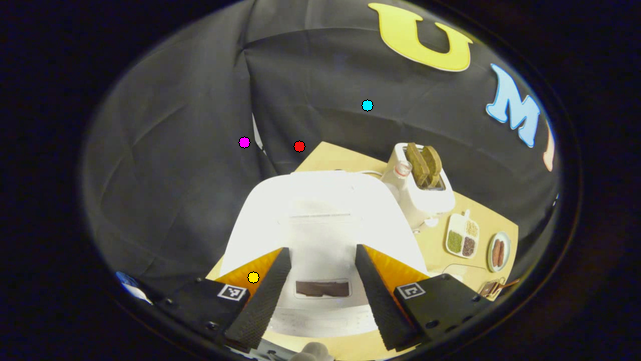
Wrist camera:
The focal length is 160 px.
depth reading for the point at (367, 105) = 354 millimeters
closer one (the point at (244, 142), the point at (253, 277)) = the point at (253, 277)
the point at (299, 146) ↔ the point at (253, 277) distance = 528 millimeters
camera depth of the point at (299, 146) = 563 millimeters
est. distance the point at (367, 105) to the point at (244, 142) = 509 millimeters
